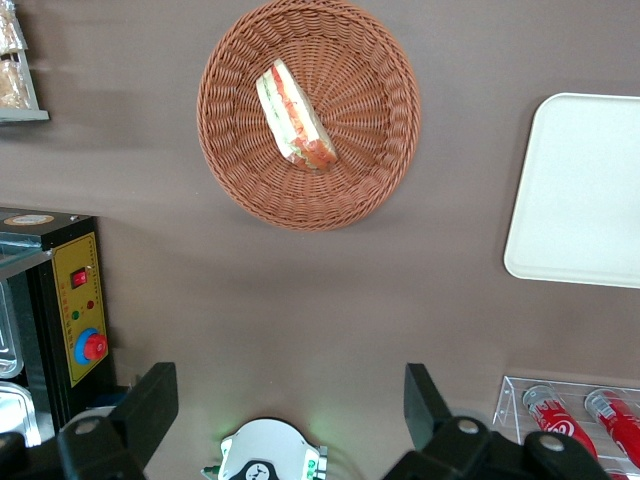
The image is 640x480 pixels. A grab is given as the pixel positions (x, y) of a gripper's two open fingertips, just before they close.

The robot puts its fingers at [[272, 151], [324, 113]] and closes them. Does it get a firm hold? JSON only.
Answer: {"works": true}

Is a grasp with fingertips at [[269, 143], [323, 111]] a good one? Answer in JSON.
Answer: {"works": true}

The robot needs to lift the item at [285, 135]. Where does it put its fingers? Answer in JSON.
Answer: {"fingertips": [[268, 140], [321, 108]]}

